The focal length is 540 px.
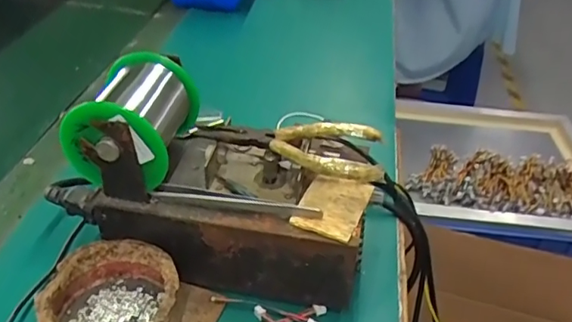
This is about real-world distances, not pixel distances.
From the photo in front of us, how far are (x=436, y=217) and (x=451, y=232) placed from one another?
4.0 centimetres

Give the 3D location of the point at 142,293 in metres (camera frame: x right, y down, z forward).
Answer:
(-0.101, 0.094, 0.378)

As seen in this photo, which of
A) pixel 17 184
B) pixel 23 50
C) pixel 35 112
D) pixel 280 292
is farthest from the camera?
pixel 23 50

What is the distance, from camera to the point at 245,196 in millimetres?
359

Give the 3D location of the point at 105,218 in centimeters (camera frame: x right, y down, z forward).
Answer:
(-12.3, 3.9, 36.6)

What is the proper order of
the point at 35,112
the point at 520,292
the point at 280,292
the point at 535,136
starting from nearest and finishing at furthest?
the point at 280,292
the point at 35,112
the point at 520,292
the point at 535,136

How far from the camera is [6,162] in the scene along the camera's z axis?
1.609 ft

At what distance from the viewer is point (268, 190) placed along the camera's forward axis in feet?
1.231

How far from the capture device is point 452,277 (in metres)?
1.044

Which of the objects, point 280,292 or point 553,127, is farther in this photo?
point 553,127

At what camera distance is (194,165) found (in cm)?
39.5

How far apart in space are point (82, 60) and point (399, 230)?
0.436 meters

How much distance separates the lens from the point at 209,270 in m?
0.377

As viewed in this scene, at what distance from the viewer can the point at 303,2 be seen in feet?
3.117

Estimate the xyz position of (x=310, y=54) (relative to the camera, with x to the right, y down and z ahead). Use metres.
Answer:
(0.049, -0.211, 1.065)

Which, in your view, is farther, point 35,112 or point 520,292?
point 520,292

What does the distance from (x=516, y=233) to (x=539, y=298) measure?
0.433 ft

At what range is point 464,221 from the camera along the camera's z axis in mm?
1019

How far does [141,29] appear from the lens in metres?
0.752

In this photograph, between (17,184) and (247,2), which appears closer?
(17,184)

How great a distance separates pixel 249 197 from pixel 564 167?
1.040 meters

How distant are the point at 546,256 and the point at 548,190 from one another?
0.189 m

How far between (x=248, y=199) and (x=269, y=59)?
0.761 m
